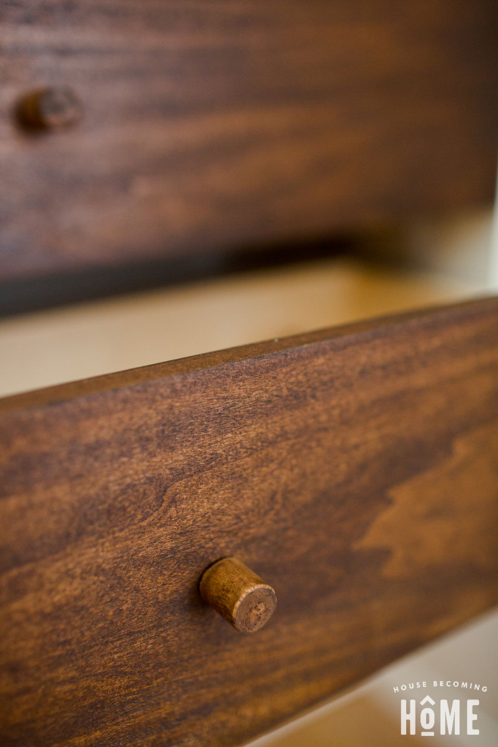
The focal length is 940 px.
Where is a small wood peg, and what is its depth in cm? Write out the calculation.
Location: (237, 595)
Edges: (207, 567), (267, 621)
Size in pixels = sqrt((267 - 207)^2 + (621 - 567)^2) = 81 px
Actual size: about 2.4 cm
Distance from the camera = focal length * actual size / size in pixels = 940 * 2.4 / 81 = 27.9 cm
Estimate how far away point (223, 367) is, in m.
0.279
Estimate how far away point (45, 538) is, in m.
0.258
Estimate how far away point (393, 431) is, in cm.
33.5
